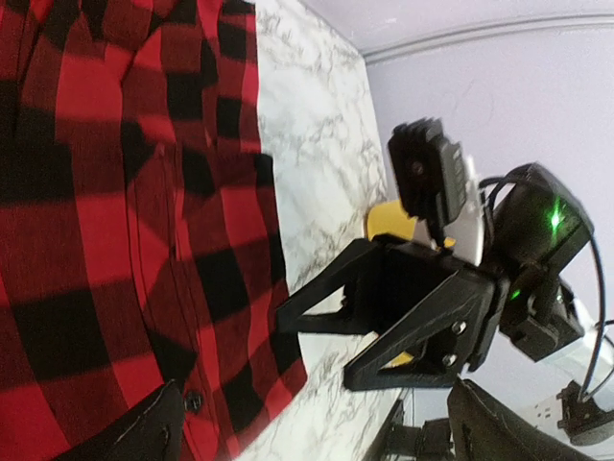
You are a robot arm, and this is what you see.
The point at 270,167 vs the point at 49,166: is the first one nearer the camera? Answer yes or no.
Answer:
no
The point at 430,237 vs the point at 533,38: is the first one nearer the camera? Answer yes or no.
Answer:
yes
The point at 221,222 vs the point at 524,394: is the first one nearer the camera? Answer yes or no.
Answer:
yes
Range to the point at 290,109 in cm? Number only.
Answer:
34
